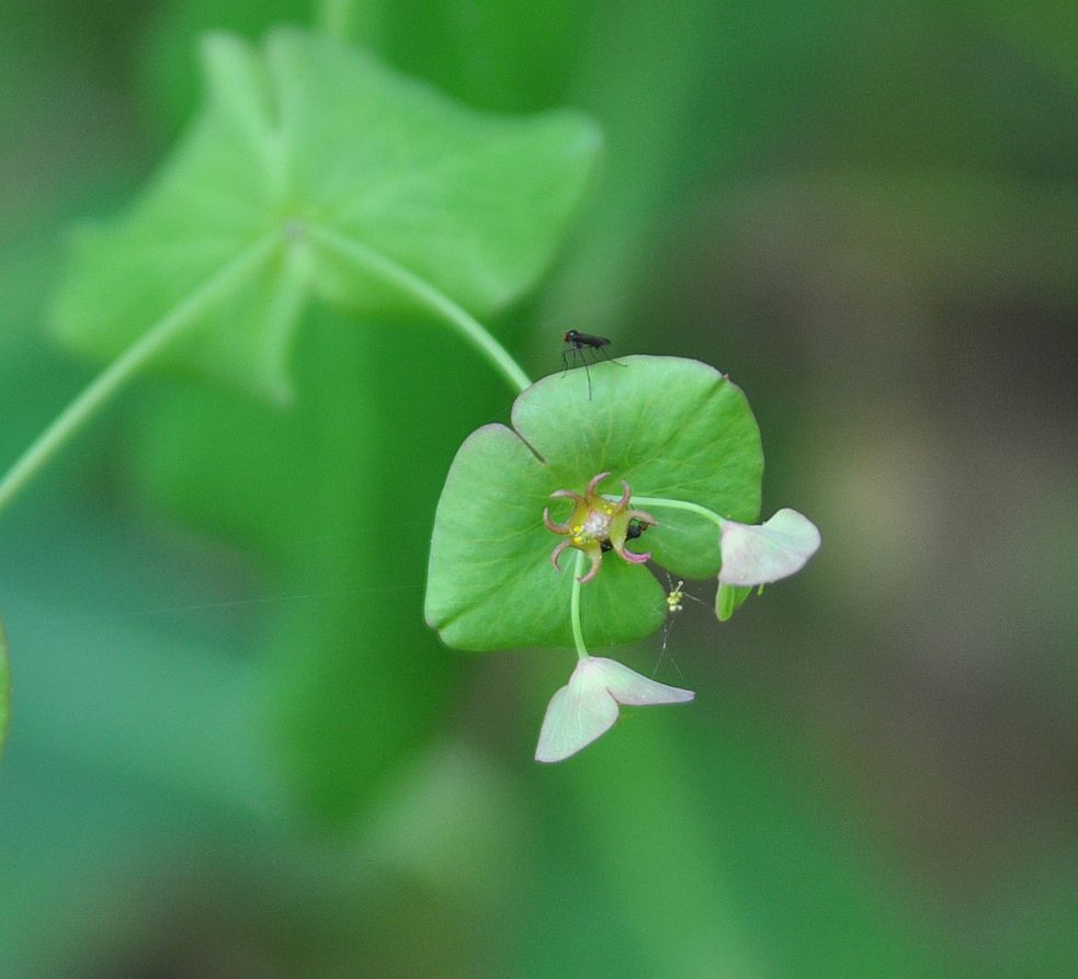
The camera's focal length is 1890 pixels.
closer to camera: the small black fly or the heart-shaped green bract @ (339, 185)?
The small black fly is closer to the camera.
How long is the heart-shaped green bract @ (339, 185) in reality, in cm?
4 cm end to end.
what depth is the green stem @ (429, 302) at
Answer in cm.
It's 12 cm away.
